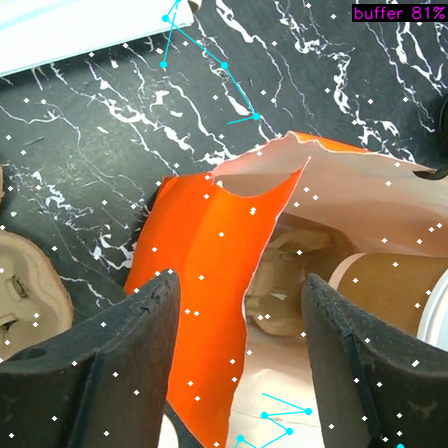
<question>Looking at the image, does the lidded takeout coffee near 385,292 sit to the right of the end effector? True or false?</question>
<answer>True</answer>
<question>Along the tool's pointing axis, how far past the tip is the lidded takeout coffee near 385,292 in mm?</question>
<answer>38 millimeters</answer>
